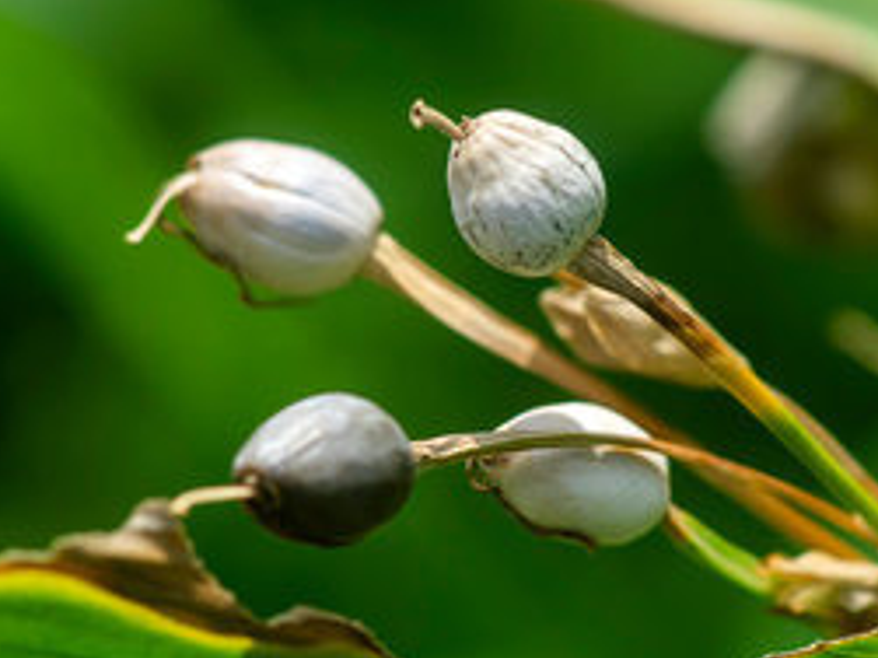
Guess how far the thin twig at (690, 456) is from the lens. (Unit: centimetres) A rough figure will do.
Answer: approx. 14 cm
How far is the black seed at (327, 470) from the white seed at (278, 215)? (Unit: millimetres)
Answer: approx. 12 mm
